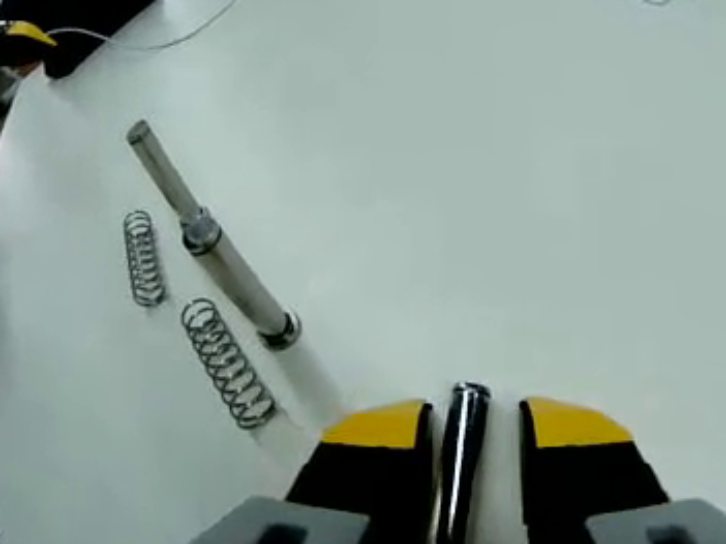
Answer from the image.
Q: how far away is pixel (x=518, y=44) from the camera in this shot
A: 9.1 inches
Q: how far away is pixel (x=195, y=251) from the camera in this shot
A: 4.4 inches
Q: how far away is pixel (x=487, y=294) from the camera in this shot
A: 5.8 inches
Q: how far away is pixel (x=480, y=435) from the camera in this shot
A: 4.5 inches
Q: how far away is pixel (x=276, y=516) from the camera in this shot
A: 2.6 inches
